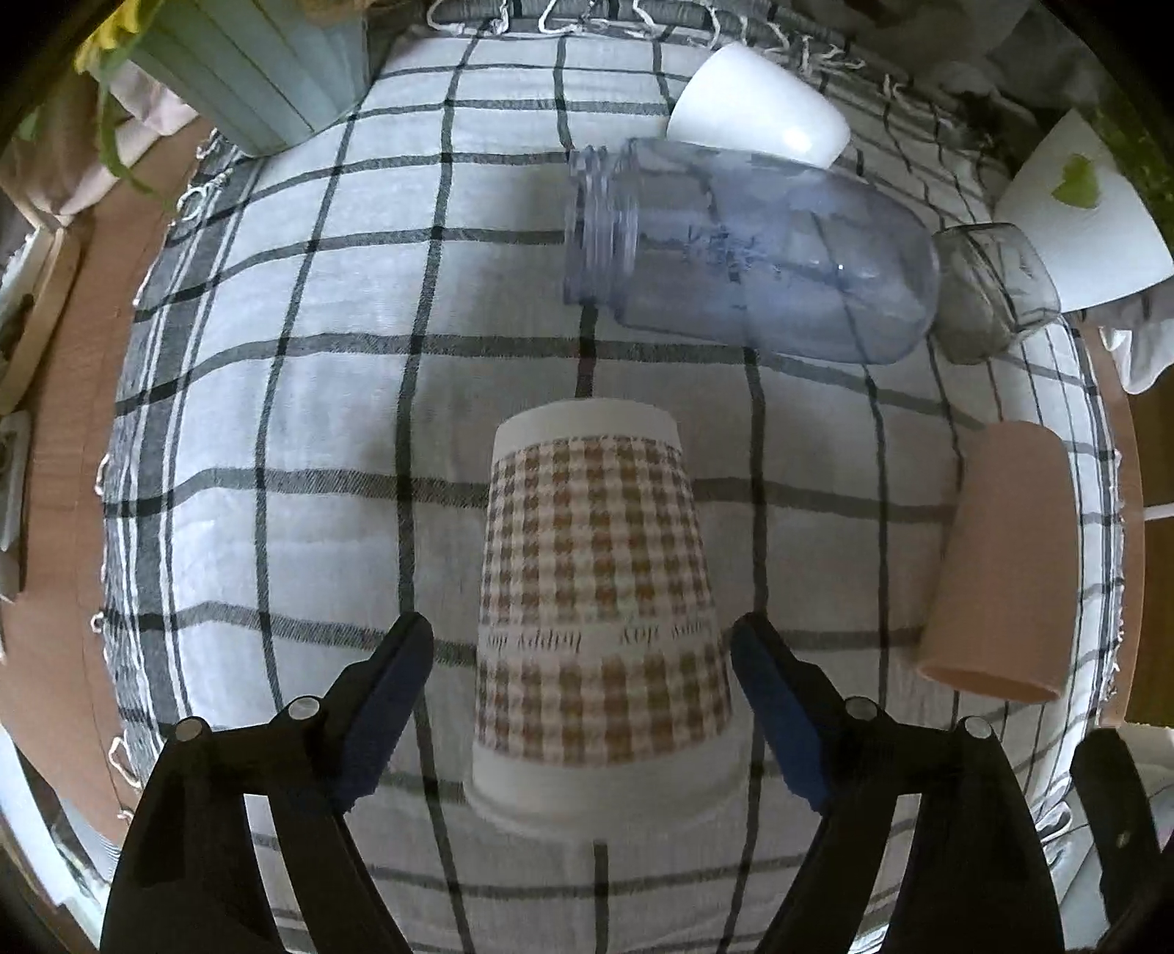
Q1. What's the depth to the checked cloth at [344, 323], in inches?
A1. The depth is 5.8 inches.

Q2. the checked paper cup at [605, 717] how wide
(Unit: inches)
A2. 2.1 inches wide.

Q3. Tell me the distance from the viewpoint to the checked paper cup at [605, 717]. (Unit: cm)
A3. Around 7.8 centimeters.

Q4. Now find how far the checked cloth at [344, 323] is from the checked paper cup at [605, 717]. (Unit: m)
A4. That's roughly 0.160 meters.

